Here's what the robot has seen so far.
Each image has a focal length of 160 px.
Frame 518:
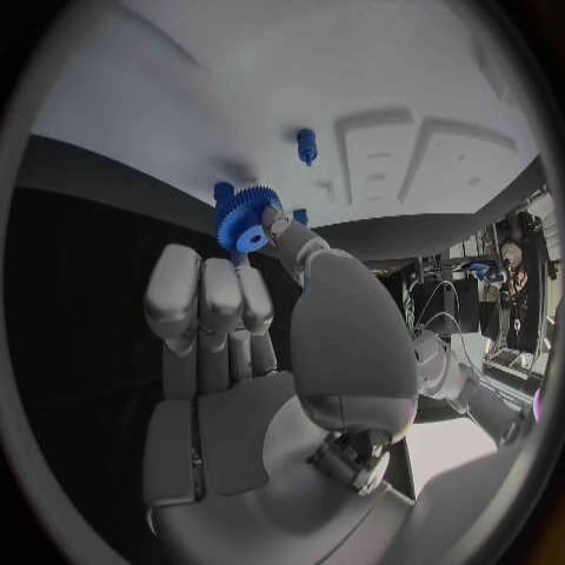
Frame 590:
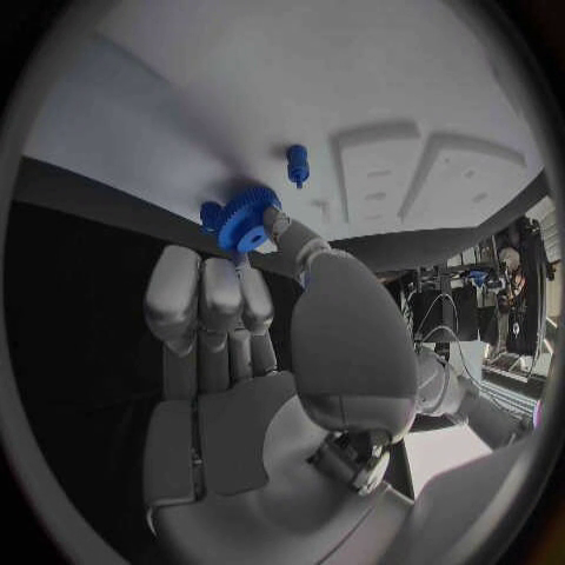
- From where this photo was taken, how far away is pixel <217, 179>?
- about 0.109 m
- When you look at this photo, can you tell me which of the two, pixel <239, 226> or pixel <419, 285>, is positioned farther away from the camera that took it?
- pixel <419, 285>
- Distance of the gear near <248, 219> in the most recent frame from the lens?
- about 0.126 m
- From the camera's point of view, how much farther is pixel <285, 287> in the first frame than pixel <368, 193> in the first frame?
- about 1.150 m
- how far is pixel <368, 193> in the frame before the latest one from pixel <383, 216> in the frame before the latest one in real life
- about 0.085 m
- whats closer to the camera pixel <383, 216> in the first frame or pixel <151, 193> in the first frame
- pixel <151, 193> in the first frame
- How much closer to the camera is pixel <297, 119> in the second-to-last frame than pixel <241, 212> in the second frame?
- 0.034 m
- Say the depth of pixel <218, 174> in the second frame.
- about 0.104 m
